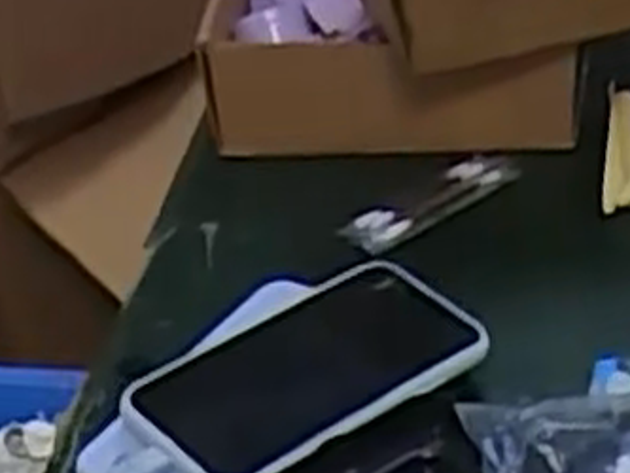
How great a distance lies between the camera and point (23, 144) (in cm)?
146.5

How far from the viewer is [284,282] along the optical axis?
0.676 meters

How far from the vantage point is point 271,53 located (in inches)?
31.21

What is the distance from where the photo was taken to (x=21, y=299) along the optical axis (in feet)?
4.970

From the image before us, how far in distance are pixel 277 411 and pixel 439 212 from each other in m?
0.198

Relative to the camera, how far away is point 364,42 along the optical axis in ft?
2.600

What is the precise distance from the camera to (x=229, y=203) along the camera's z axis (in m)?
0.787

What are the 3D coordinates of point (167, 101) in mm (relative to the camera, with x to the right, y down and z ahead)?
(-147, -134, 1450)

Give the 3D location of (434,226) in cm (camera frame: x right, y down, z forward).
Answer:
(6.1, -0.5, 73.6)

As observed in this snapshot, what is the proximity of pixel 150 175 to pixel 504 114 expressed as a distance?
2.359 ft

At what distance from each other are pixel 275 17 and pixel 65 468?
315mm

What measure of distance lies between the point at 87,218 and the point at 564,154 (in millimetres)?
773

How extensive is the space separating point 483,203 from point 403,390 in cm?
18.4

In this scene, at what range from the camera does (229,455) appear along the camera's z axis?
22.13 inches

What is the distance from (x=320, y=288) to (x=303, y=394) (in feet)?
0.277

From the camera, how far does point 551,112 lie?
0.786 metres

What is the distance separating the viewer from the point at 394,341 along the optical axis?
0.625 metres

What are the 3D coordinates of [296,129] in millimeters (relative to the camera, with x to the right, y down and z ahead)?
(-10, -60, 816)
